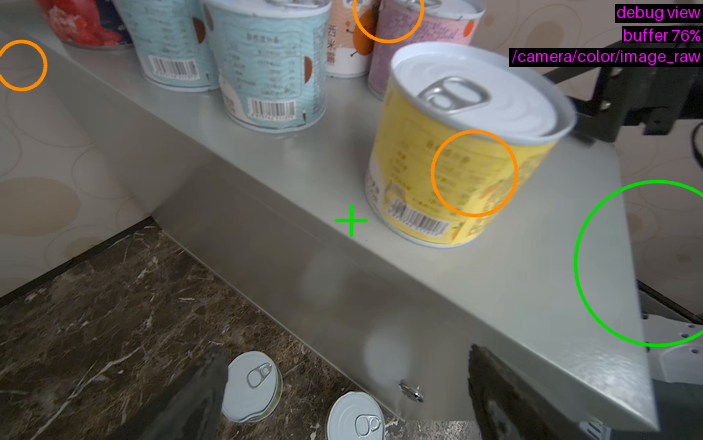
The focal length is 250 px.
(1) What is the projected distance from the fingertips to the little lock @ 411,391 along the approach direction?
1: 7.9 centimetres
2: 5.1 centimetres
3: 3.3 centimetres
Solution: 1
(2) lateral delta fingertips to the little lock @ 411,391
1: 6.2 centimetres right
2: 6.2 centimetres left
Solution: 1
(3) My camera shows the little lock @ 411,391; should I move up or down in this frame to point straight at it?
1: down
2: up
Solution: 1
